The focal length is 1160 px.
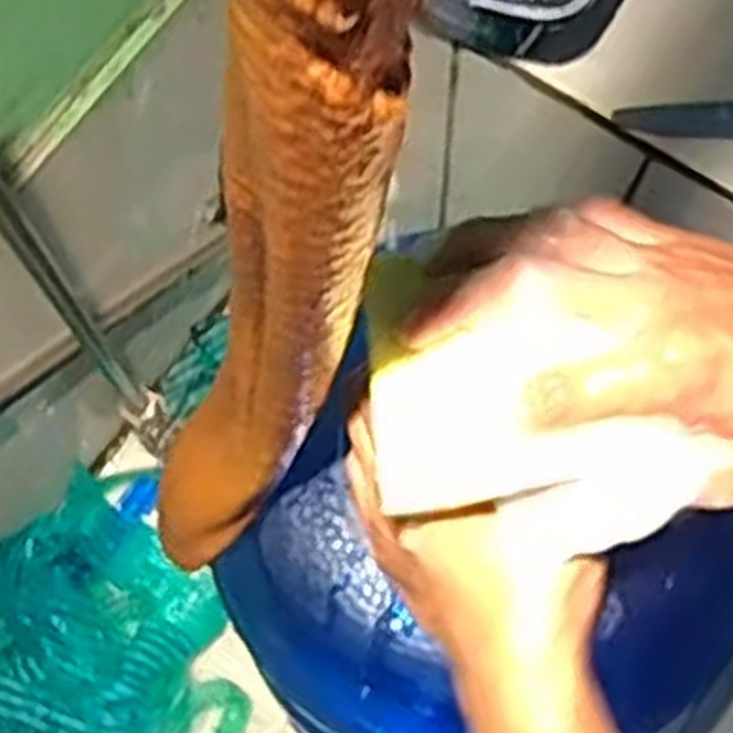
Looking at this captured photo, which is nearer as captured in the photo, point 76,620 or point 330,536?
point 330,536

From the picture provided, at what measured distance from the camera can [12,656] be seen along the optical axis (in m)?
0.839

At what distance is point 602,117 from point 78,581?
507 mm

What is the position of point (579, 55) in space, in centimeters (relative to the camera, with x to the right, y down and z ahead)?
(10.9, -16.0, 58.8)

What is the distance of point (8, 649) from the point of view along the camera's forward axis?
0.842m

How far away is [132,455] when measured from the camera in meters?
0.902

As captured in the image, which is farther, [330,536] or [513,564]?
[330,536]

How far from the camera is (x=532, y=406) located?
14.31 inches

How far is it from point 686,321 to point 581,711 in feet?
0.464

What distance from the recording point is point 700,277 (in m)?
0.376

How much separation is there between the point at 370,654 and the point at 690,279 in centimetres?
20.4

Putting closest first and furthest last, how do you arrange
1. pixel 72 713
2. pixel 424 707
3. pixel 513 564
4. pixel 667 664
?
pixel 513 564, pixel 424 707, pixel 667 664, pixel 72 713

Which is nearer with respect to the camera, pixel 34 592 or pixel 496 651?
pixel 496 651

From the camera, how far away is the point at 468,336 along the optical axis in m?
0.370

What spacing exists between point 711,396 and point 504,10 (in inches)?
9.12

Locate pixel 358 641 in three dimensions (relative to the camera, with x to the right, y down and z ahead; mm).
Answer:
(-3, 110, 478)

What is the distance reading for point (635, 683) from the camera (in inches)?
23.99

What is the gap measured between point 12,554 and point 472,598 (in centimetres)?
51.2

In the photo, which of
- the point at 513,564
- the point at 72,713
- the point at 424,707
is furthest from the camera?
the point at 72,713

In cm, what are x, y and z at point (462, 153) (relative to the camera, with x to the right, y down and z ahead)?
(8.9, -19.7, 106.5)

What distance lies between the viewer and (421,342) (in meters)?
0.382

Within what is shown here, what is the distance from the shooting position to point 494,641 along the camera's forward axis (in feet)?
1.354

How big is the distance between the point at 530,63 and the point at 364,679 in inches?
12.43
